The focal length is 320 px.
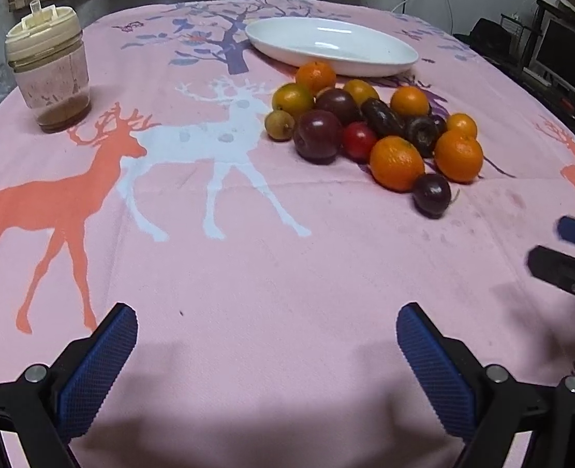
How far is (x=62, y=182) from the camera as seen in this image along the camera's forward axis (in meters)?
0.203

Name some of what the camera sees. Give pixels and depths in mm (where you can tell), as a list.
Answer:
- white plate (395, 56)
- pink tablecloth (219, 251): 180 mm
- lidded jar (48, 69): 200 mm

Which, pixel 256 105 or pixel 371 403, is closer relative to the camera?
pixel 371 403

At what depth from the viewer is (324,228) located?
19.8 cm

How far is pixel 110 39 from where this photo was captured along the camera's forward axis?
0.428 meters

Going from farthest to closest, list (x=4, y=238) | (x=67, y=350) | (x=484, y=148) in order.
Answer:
(x=484, y=148), (x=4, y=238), (x=67, y=350)

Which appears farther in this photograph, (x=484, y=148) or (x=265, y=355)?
(x=484, y=148)

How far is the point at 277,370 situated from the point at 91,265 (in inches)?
4.79

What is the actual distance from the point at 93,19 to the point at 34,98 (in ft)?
3.541

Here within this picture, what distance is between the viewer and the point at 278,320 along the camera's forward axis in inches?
6.12

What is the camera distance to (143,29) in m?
0.461

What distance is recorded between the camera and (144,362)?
5.21 inches

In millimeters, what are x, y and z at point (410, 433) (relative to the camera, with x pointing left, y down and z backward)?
(-58, 93, -119)

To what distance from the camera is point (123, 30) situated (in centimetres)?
46.4

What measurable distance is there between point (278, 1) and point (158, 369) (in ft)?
2.633

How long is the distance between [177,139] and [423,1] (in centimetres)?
143.6

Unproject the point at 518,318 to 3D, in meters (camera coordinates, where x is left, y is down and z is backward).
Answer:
(-0.148, 0.055, -0.159)

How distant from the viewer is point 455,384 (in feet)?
0.228
